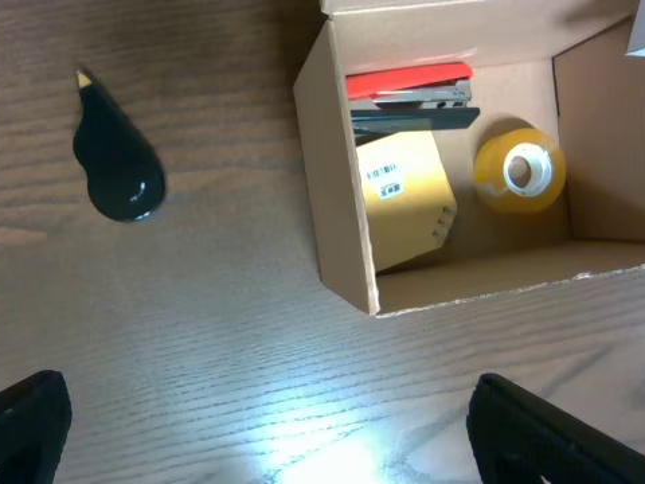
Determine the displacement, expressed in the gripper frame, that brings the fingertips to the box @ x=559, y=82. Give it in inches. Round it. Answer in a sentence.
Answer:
The move is 8 inches right, 2 inches up and 10 inches forward.
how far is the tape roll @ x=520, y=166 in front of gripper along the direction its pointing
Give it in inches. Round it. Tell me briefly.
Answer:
Approximately 8 inches.
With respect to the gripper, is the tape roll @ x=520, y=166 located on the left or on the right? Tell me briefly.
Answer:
Right!
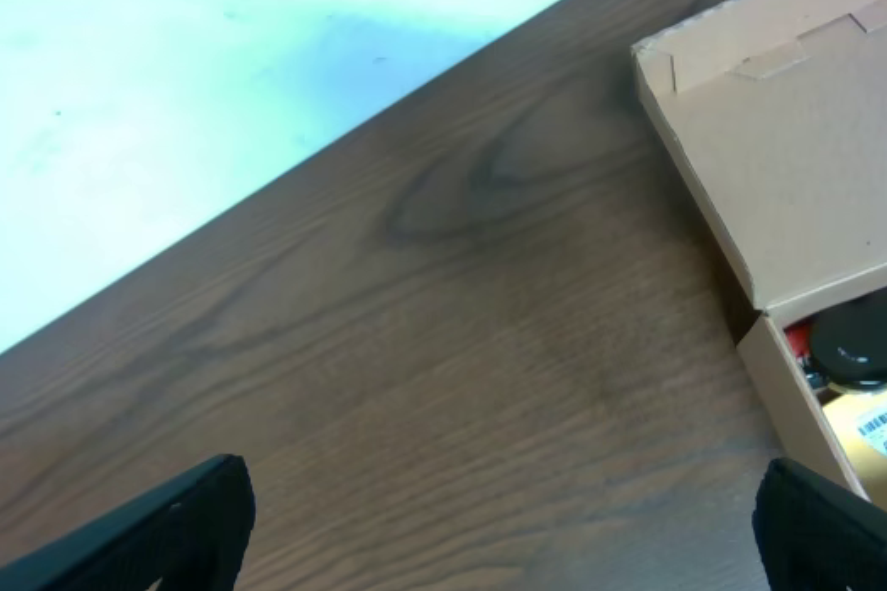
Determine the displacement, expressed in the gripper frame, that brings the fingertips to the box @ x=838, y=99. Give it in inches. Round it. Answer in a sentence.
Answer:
The move is 7 inches right, 2 inches up and 8 inches forward.
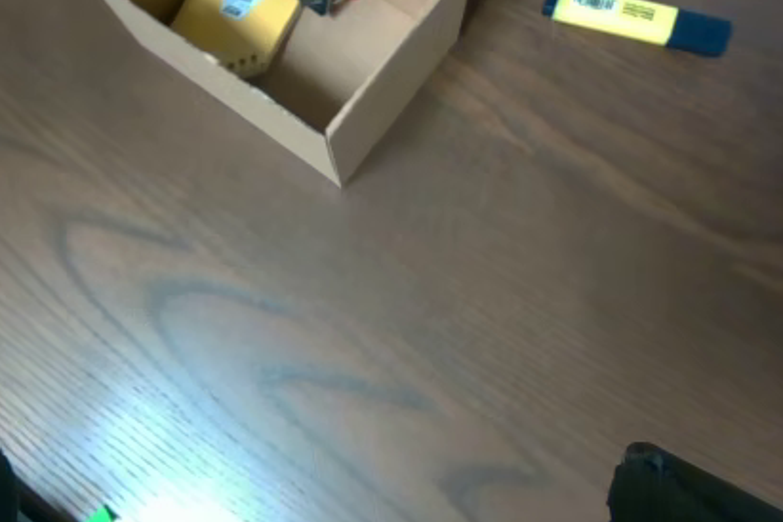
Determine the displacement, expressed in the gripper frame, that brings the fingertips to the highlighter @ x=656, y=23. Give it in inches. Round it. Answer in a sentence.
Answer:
The move is 9 inches right, 2 inches up and 14 inches forward.
